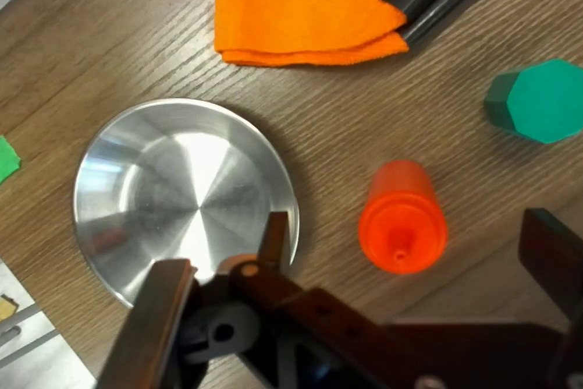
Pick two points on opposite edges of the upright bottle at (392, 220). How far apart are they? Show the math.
Actual span ≈ 3.5 cm
Endpoints: (358, 232), (438, 205)
Span in pixels = √((438 − 358)² + (232 − 205)²) = 84 px
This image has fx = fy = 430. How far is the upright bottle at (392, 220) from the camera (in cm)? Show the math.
Distance = focal length × actual span ÷ span in pixels = 430 × 3.5 ÷ 84 = 17.9 cm
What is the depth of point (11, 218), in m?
0.291
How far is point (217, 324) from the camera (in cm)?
11.3
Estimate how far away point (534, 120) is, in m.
0.205
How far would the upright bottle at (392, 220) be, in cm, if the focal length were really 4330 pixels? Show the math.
Distance = focal length × actual span ÷ span in pixels = 4330 × 3.5 ÷ 84 = 180.4 cm
